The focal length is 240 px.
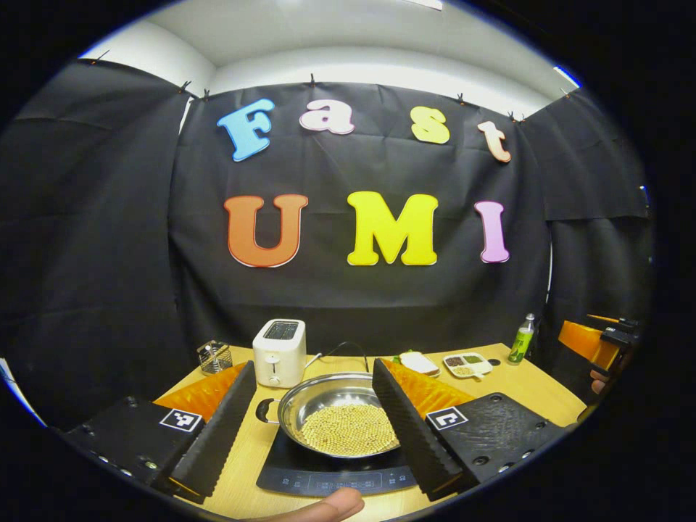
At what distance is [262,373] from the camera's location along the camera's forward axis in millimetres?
481

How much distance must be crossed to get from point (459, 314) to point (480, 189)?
0.583 metres

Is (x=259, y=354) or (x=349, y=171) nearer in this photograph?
(x=259, y=354)

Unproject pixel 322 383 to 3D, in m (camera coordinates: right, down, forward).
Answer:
(-0.041, 0.263, 0.379)

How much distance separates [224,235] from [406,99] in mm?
1059

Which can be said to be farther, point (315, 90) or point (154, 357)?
point (315, 90)

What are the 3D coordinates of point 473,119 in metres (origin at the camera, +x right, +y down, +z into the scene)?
(0.658, -0.791, 0.821)

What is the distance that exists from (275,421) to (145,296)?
62.3 cm

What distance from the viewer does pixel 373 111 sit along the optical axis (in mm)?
798

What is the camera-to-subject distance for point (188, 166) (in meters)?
0.722

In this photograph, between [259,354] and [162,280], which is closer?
[259,354]

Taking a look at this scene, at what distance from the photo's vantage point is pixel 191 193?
729 millimetres

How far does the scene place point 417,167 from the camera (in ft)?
2.691

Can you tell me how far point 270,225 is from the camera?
77.3 centimetres

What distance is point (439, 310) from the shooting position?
83.2 centimetres

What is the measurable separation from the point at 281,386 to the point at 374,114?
1.142 meters

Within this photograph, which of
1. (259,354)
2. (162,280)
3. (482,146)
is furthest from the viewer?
(482,146)

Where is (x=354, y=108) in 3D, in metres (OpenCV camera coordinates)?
(0.056, -0.738, 0.790)

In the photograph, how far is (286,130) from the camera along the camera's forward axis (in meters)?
0.769

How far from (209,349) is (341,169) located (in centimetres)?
79.2

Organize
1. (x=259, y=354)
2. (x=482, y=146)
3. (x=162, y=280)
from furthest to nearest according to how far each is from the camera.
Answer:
1. (x=482, y=146)
2. (x=162, y=280)
3. (x=259, y=354)

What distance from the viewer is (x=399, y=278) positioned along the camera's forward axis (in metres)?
0.819

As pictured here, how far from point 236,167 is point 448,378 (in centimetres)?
109.2
